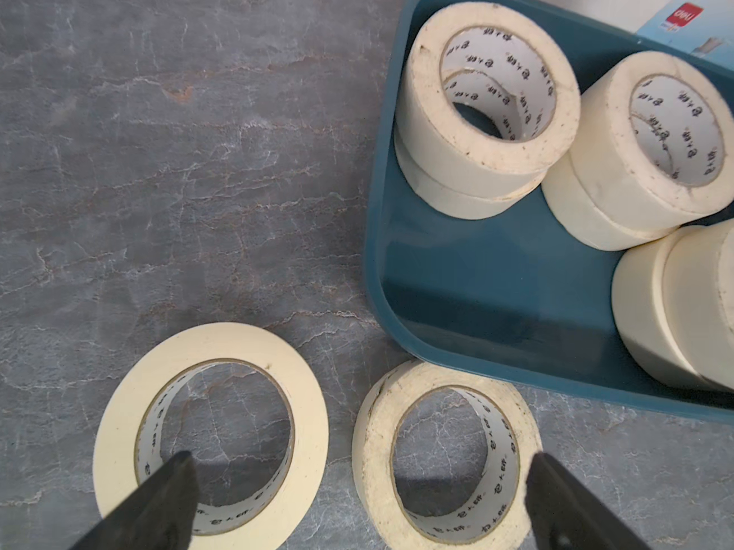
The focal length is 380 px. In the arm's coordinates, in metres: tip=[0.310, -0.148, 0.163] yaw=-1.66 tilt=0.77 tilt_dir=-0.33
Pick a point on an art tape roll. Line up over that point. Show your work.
Art tape roll: at (238, 532)
Going straight down, the gripper lands at: (308, 418)
Offset right in the picture ~ -0.034 m
Offset up in the picture ~ -0.049 m
Picture right, in the arm's axes = (cos(yaw), sin(yaw)) = (cos(-1.66), sin(-1.66)) = (-0.089, -0.996)
Picture up, in the arm's axes = (-sin(yaw), cos(yaw)) = (0.996, -0.089)
Move = offset right * picture right + offset up * picture up = -0.034 * (-0.089, -0.996) + (-0.049) * (0.996, -0.089) = (-0.046, 0.038) m
Target = tip + move = (0.310, -0.148) + (-0.046, 0.038) = (0.264, -0.110) m
Length of the move = sqrt((-0.046)**2 + 0.038**2) = 0.060 m
Lined up before the move (within 0.02 m)? 0.060 >= 0.02, so no
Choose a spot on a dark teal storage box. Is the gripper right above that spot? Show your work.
Dark teal storage box: at (489, 295)
Going straight down, the gripper lands at: (308, 418)
Offset right in the picture ~ 0.136 m
Offset up in the picture ~ 0.075 m
Picture right, in the arm's axes = (cos(yaw), sin(yaw)) = (cos(-1.66), sin(-1.66)) = (-0.089, -0.996)
Picture up, in the arm's axes = (-sin(yaw), cos(yaw)) = (0.996, -0.089)
Move = offset right * picture right + offset up * picture up = 0.136 * (-0.089, -0.996) + 0.075 * (0.996, -0.089) = (0.063, -0.142) m
Target = tip + move = (0.310, -0.148) + (0.063, -0.142) = (0.373, -0.290) m
Length of the move = sqrt(0.063**2 + (-0.142)**2) = 0.155 m
Lined up (within 0.02 m)? 0.155 >= 0.02, so no
